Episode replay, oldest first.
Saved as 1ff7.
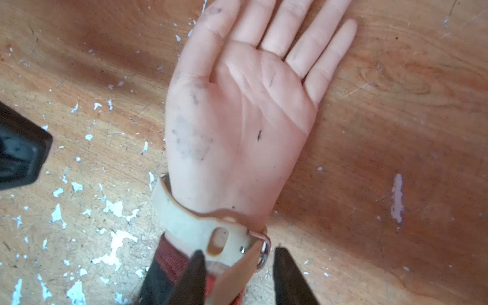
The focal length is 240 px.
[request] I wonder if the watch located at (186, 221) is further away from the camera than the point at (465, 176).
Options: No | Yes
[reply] No
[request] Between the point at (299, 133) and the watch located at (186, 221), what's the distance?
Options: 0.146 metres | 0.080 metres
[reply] 0.080 metres
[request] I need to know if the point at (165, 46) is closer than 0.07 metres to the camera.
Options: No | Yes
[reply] No
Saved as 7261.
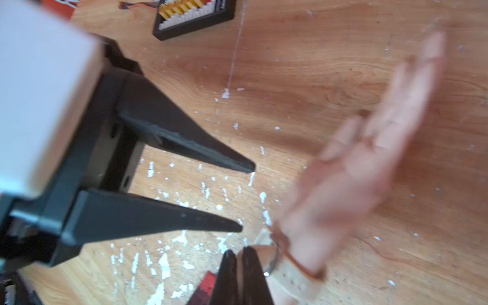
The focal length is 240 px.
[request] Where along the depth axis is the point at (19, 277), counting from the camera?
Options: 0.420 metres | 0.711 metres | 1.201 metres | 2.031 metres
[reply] 0.420 metres
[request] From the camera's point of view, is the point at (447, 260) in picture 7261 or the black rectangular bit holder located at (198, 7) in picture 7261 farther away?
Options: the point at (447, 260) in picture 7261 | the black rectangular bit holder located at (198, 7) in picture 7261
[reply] the black rectangular bit holder located at (198, 7) in picture 7261
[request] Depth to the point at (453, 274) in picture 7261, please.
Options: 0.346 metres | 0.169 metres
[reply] 0.169 metres
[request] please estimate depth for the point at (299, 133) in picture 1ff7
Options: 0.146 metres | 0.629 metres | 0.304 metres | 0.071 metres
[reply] 0.146 metres
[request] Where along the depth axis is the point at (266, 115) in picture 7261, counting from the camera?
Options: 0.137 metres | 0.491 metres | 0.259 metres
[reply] 0.259 metres
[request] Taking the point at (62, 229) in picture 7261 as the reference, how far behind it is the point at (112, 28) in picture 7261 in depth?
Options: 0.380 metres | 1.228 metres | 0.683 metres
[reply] 0.380 metres
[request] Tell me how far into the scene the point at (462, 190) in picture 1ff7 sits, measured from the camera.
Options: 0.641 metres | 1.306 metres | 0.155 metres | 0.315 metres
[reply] 0.155 metres
